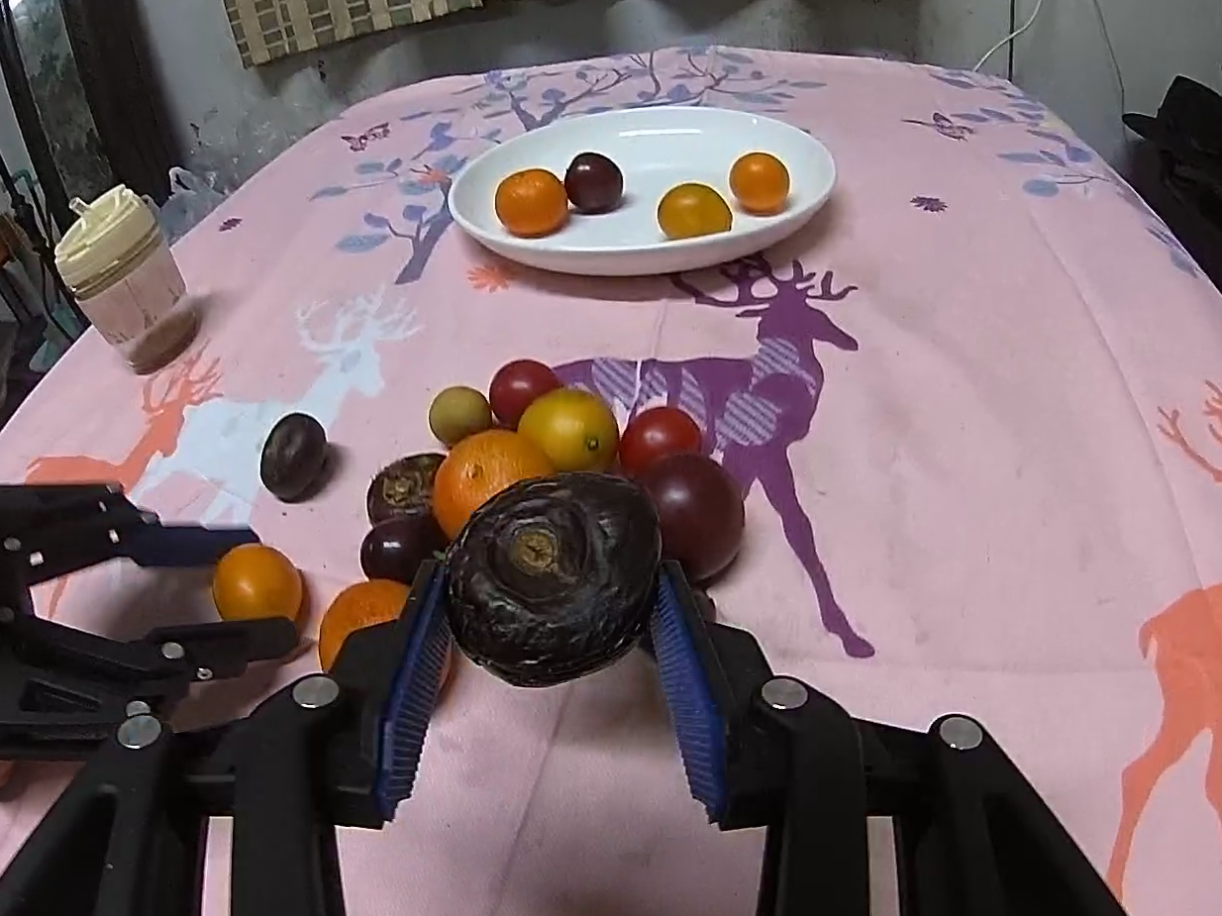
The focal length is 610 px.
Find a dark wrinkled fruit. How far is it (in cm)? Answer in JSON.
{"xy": [555, 577], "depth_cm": 11.2}
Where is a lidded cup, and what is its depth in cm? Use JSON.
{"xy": [119, 285], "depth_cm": 32.5}
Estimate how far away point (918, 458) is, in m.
0.209
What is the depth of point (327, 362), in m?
0.329
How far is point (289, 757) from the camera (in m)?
0.063
